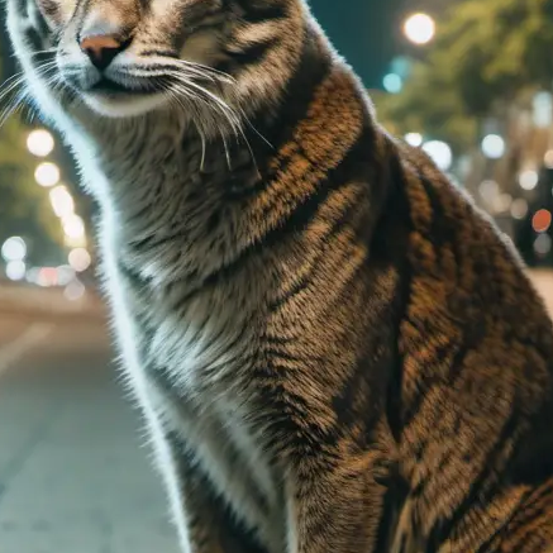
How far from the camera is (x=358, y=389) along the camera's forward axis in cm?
441

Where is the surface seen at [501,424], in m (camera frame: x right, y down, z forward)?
(0.42, 0.28, 4.53)

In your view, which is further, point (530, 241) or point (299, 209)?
point (530, 241)

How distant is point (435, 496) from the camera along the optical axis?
4.53 metres

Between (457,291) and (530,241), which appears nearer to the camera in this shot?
(457,291)

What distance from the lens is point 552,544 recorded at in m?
4.50

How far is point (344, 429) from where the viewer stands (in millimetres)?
4414

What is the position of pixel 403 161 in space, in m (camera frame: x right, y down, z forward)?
(0.25, -0.23, 4.76)

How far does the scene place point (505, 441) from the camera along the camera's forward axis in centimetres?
455

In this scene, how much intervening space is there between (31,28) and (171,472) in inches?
36.4

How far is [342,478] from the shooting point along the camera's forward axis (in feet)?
14.5

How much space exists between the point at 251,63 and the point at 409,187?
17.1 inches

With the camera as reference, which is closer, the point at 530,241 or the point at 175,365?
the point at 175,365

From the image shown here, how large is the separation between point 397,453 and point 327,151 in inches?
23.0

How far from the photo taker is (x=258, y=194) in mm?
4515

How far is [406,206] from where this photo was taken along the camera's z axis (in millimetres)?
4621

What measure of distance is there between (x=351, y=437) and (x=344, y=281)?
29 cm

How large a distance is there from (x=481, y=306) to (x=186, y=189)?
1.96 feet

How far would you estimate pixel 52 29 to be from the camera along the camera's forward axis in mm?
4543

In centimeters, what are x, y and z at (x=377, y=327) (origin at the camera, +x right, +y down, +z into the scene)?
(19, 9, 444)

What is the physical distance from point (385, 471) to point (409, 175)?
622mm
